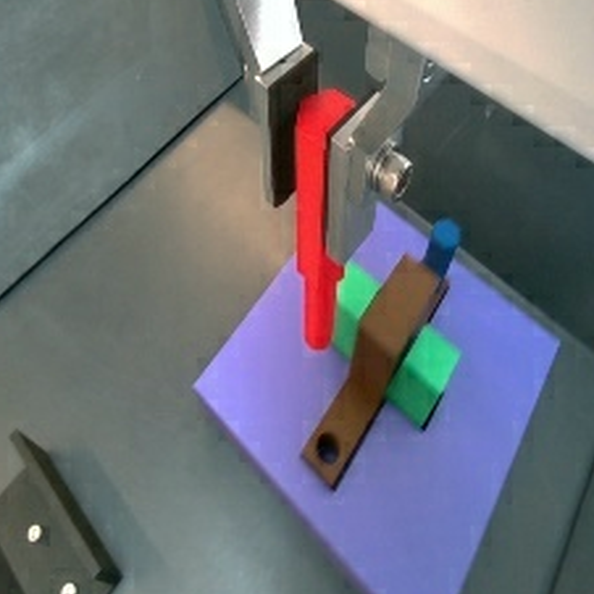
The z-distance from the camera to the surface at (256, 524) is 36 centimeters.
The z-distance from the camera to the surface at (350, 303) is 32 centimeters.
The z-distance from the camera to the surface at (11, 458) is 38 centimeters.
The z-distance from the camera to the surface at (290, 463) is 32 centimeters.
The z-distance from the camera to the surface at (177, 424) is 39 centimeters.
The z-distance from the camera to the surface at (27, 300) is 44 centimeters.
